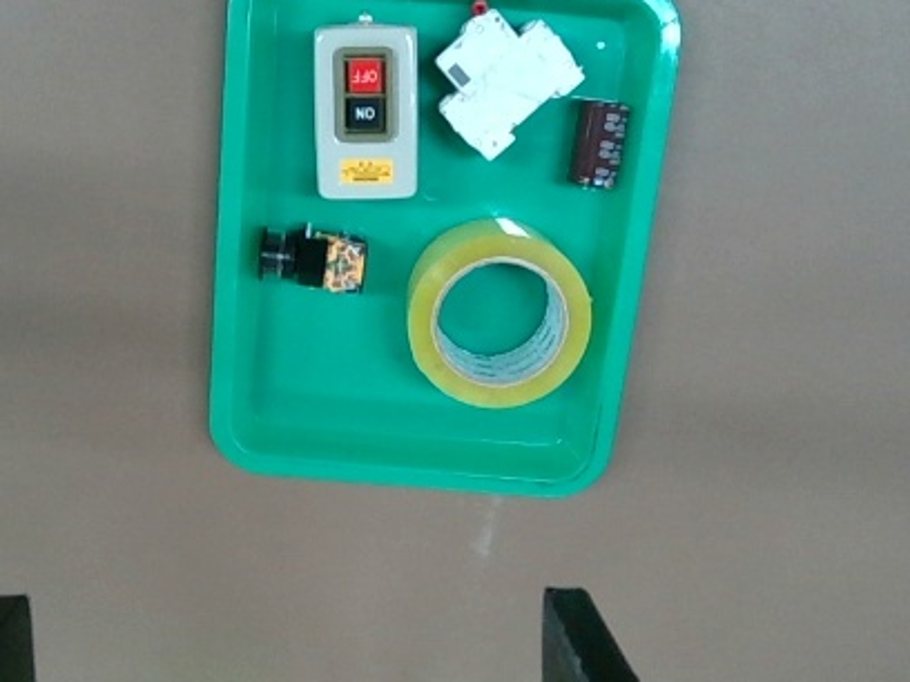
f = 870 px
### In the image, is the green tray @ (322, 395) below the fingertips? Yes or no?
No

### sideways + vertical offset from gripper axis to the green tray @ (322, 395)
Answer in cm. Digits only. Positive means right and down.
-0.6, 5.2

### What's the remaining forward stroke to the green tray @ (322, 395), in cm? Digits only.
41.9

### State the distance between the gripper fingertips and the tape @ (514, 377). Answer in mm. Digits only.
391

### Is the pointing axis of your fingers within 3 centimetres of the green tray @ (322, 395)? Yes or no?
No

